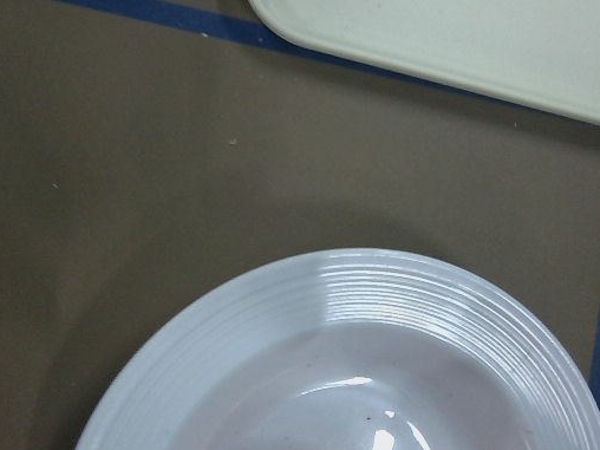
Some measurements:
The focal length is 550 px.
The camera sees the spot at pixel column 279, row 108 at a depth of 23.3 centimeters.
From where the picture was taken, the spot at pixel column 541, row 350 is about 22.3 centimeters away.
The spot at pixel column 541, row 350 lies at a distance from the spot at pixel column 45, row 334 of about 19.6 centimeters.
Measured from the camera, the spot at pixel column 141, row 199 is 22.1 centimeters away.
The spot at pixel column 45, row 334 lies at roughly 21.3 centimeters from the camera.
